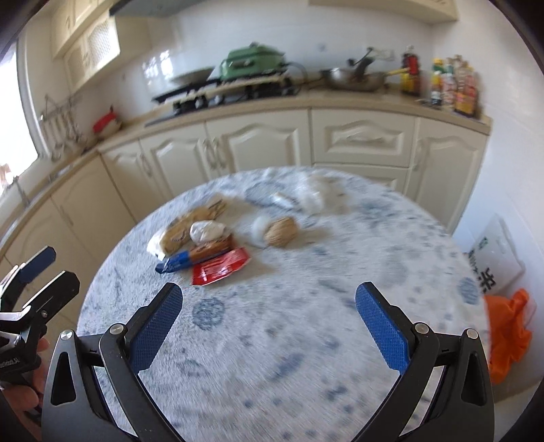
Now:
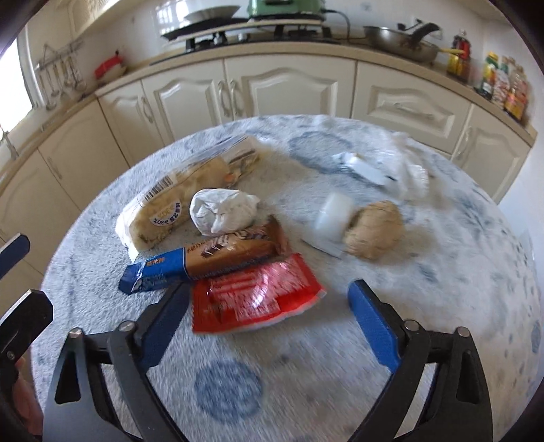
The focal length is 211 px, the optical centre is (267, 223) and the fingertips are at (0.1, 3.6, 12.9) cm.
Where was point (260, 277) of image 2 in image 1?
[223, 259]
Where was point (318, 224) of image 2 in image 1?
[253, 233]
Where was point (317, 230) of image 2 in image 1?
[253, 237]
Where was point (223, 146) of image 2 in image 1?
[205, 199]
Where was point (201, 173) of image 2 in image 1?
[194, 215]
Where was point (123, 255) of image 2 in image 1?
[153, 261]
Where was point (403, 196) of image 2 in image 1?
[310, 212]
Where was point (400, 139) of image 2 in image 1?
[318, 175]
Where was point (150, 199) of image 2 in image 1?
[170, 229]
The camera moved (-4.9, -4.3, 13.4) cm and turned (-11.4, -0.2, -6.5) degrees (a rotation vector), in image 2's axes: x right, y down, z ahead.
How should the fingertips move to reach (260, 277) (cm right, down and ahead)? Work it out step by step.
Same point in image 1: (223, 259)
Lens distortion: small
With the camera's turn undone = (223, 259) rotated by (11.4, 0.2, 6.5) degrees = (223, 212)
Shift in y = 212 - 277 = -65 px
Pixels from centre = 212 - 223 = -11 px
Depth = (focal length * move down - pixels from centre * move ahead) / shift = (211 * (-4.3) - (-11) * 13.4) / (-65) = (-907.3 - (-147.4)) / (-65) = -759.9 / (-65) = 11.7 cm
Right of the camera = (x - centre x) * depth / focal length = (260 - 267) * 11.7 / 211 = -0.4 cm
Down from the camera = (y - centre y) * depth / focal length = (277 - 223) * 11.7 / 211 = 3.0 cm
From the fingertips = (right, down, depth) - fingertips = (-0.4, 3.0, 11.7) - (0.1, 3.6, 12.9) = (-0.5, -0.6, -1.2) cm
Is that point where the fingertips would close? yes
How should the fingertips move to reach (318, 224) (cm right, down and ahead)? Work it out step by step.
Same point in image 1: (253, 233)
Lens distortion: small
With the camera's turn undone = (253, 233) rotated by (11.4, 0.2, 6.5) degrees = (255, 189)
Shift in x = 255 - 318 = -63 px
Pixels from centre = 255 - 267 = -12 px
Depth = (focal length * move right - pixels from centre * move ahead) / shift = (211 * (-4.9) - (-12) * 13.4) / (-63) = (-1033.9 - (-160.8)) / (-63) = -873.1 / (-63) = 13.9 cm
Right of the camera = (x - centre x) * depth / focal length = (318 - 267) * 13.9 / 211 = 3.4 cm
Down from the camera = (y - centre y) * depth / focal length = (224 - 223) * 13.9 / 211 = 0.1 cm
From the fingertips = (right, down, depth) - fingertips = (3.4, 0.1, 13.9) - (0.1, 3.6, 12.9) = (3.3, -3.5, 1.0) cm
Is that point where the fingertips would close? no
